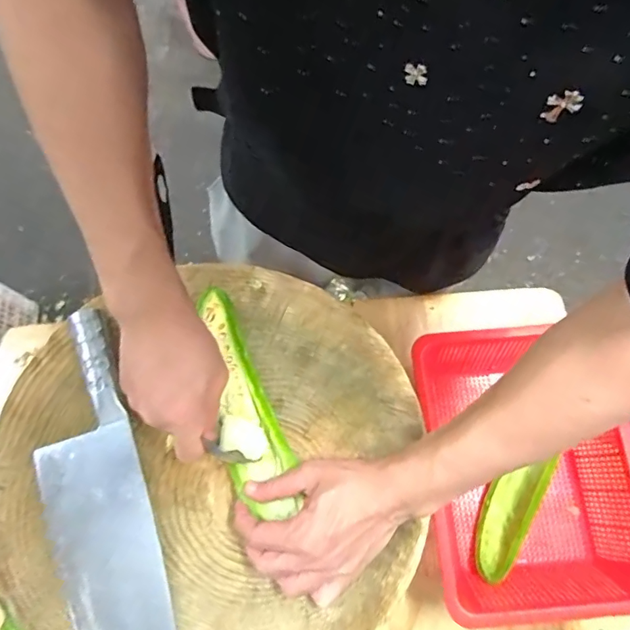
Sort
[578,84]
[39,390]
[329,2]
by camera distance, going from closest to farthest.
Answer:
1. [578,84]
2. [329,2]
3. [39,390]

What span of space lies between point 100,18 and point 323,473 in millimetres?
347

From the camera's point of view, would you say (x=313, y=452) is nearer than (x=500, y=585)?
Yes

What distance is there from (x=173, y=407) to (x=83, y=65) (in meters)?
0.23

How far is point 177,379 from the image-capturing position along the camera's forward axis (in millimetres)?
350

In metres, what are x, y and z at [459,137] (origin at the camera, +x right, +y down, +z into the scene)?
(0.096, -0.116, 0.308)

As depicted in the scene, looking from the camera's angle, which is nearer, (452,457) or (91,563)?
(452,457)

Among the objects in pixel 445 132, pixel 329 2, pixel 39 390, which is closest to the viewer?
pixel 329 2

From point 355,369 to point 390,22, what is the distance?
286 mm

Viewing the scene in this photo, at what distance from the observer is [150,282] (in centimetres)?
33.0

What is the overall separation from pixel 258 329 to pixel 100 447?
7.46 inches

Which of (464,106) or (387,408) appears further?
(387,408)

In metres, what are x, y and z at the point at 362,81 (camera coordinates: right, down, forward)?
(0.031, -0.149, 0.305)

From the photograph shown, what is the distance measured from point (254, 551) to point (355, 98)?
0.36 metres

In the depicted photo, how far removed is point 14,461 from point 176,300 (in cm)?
25.7

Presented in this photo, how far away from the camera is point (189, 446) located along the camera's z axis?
36.2 centimetres

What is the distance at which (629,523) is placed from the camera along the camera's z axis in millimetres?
467

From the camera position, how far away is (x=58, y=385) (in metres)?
0.46

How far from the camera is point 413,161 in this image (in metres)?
0.34

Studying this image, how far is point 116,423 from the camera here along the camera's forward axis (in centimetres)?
43.8

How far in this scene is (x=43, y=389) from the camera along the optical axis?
0.46m

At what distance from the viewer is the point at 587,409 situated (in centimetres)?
28.2

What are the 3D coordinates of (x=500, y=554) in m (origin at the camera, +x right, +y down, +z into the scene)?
(0.210, 0.273, 0.493)
